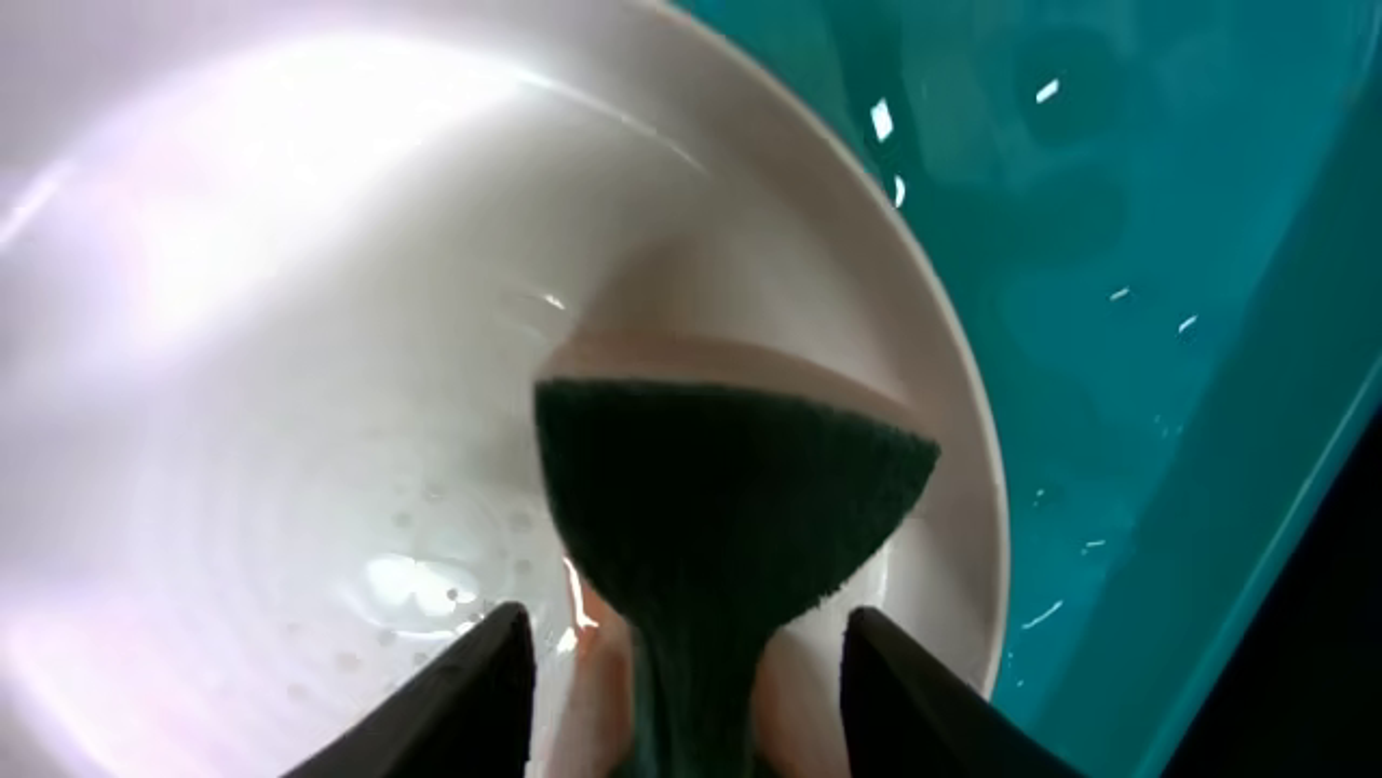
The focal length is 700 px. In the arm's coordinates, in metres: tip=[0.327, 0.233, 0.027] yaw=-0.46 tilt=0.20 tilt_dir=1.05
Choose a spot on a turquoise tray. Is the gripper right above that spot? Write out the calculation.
Turquoise tray: pixel (1119, 148)
Going straight down, the gripper lands at: (682, 551)
Gap right in the picture: about 0.068 m
Gap up in the picture: about 0.067 m
Picture right, in the arm's axes = (cos(yaw), sin(yaw)) = (cos(-0.46), sin(-0.46)) = (0.896, -0.444)
Picture up, in the arm's axes = (-sin(yaw), cos(yaw)) = (0.444, 0.896)
Move = gap right * picture right + gap up * picture up = 0.068 * (0.896, -0.444) + 0.067 * (0.444, 0.896) = (0.091, 0.030) m
Target = tip + move = (0.327, 0.233) + (0.091, 0.030) = (0.418, 0.263) m
Distance to move = sqrt(0.091^2 + 0.030^2) = 0.096 m
Lined up (within 0.02 m)? 0.096 >= 0.02, so no
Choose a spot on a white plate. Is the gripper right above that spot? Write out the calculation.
White plate: pixel (337, 191)
Going straight down, the gripper lands at: (682, 551)
Gap right in the picture: about -0.053 m
Gap up in the picture: about 0.060 m
Picture right, in the arm's axes = (cos(yaw), sin(yaw)) = (cos(-0.46), sin(-0.46)) = (0.896, -0.444)
Picture up, in the arm's axes = (-sin(yaw), cos(yaw)) = (0.444, 0.896)
Move = gap right * picture right + gap up * picture up = -0.053 * (0.896, -0.444) + 0.060 * (0.444, 0.896) = (-0.021, 0.077) m
Target = tip + move = (0.327, 0.233) + (-0.021, 0.077) = (0.306, 0.310) m
Distance to move = sqrt((-0.021)^2 + 0.077^2) = 0.080 m
Lined up (within 0.02 m)? 0.080 >= 0.02, so no
